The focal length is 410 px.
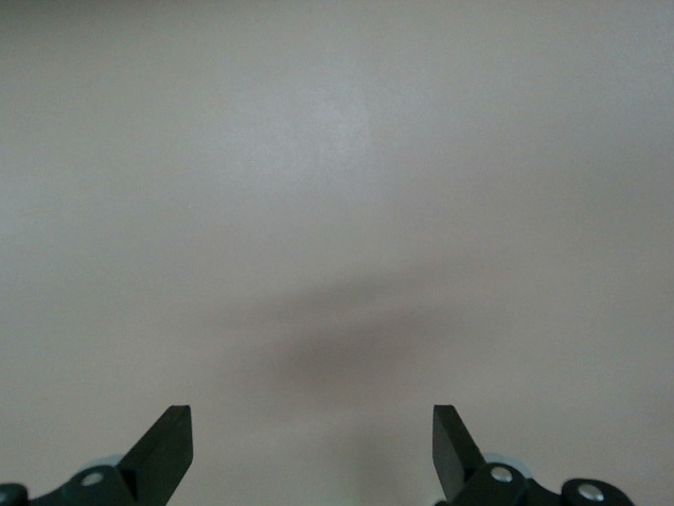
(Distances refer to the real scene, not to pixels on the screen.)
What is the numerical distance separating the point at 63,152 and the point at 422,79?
19.81 inches

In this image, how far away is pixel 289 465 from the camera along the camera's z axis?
2.072 ft

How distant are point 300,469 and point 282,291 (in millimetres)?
285

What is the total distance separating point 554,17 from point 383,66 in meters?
0.239

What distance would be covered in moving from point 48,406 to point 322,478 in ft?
1.416

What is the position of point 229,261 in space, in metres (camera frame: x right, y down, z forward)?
(-0.154, 0.012, 0.587)

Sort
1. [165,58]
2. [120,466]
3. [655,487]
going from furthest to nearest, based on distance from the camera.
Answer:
1. [655,487]
2. [165,58]
3. [120,466]

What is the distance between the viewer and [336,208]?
579 millimetres

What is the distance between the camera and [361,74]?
1.822ft

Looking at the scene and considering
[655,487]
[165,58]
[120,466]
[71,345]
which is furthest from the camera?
[655,487]

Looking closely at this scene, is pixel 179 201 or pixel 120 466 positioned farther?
pixel 179 201

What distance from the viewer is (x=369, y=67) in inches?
21.81

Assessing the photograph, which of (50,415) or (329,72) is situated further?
(50,415)

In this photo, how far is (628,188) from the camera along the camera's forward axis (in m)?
0.579

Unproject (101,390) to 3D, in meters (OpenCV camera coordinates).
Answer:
(-0.355, 0.207, 0.612)

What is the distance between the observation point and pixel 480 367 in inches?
24.12

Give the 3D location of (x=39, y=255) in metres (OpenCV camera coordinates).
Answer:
(-0.425, 0.003, 0.584)

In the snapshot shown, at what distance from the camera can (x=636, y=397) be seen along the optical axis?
0.622 meters

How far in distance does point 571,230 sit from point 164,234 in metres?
0.582

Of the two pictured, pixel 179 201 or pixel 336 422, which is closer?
pixel 179 201

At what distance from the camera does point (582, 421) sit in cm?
62.6

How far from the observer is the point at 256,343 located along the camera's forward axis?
23.79 inches

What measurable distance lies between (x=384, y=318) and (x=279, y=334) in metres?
0.156
